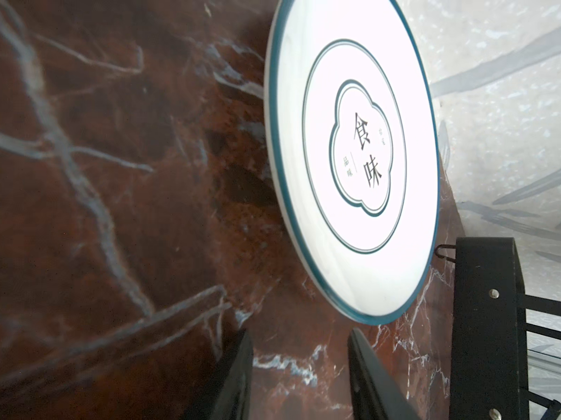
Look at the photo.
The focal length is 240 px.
to reach the ringed emblem at (351, 146) do the jaws go right? Yes.
Compute the distance along the gripper's forward axis from the finger tips to the ringed emblem at (351, 146). Use cm. No need to be exact. Just the number. 9
To line the tool tip up with the ringed emblem at (351, 146), do you move up or down in the image? up
